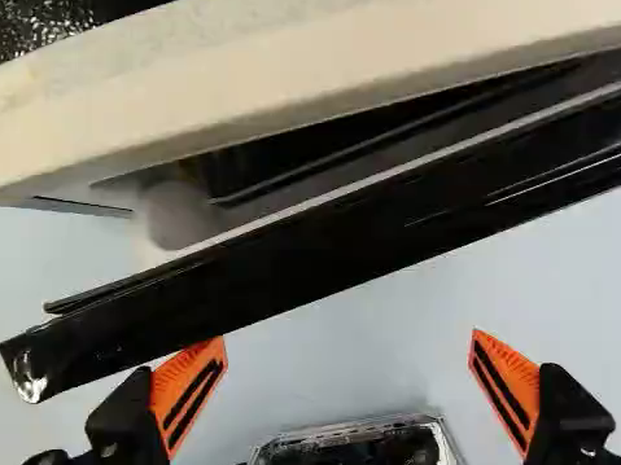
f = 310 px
Operator: Can you tell how far the spot at x=105, y=70 is from the camera? Measure in mm. No need to be exact. Answer in JSON.
Robot: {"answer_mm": 142}
Operator: Can you tell how far the spot at x=332, y=342 is from the camera? Measure in mm. No need to be exact. Answer in JSON.
Robot: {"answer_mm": 896}
Operator: Can you tell how far the spot at x=542, y=393 is from the camera? Measure in mm. No need to be exact. Answer in JSON.
Robot: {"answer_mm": 108}
Operator: Can you tell how far the spot at x=313, y=404 is from the camera? Measure in mm. No need to be exact. Answer in JSON.
Robot: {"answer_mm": 899}
Operator: Can you tell how far the spot at x=563, y=29 is from the camera? Measure in mm. No need to be exact. Answer in JSON.
Robot: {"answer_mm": 117}
Operator: Can you tell how far the spot at x=239, y=93 is from the camera? Measure in mm. No need to be exact. Answer in JSON.
Robot: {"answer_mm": 134}
Operator: What's the z-distance of the spot at x=590, y=34 from the camera? Measure in mm. No need to be exact. Answer in JSON.
Robot: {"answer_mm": 118}
Operator: How far apart, point to point, are the spot at x=105, y=70 and the spot at x=332, y=342? Measure in mm. No need to be exact. Answer in JSON.
Robot: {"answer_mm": 864}
